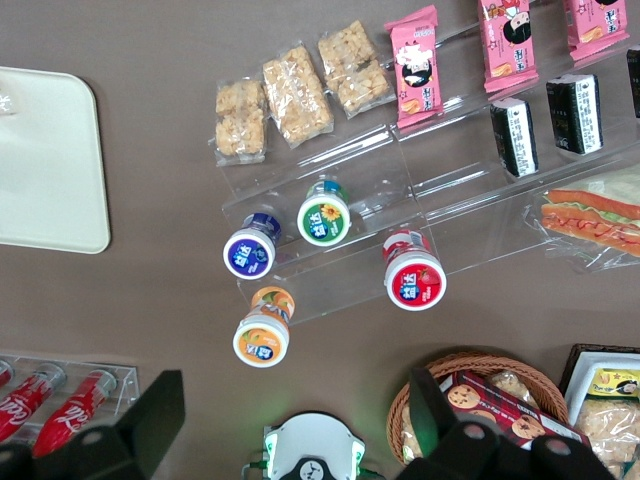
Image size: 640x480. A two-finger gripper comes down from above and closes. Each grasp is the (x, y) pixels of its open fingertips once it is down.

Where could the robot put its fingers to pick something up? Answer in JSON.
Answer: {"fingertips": [[225, 229], [285, 263]]}

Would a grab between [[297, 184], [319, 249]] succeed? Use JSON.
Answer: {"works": true}

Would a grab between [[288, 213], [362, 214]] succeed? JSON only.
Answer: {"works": true}

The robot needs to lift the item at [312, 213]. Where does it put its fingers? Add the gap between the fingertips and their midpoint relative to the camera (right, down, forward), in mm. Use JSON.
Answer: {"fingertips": [[292, 207], [358, 218]], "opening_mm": 75, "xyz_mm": [1, -31, 433]}

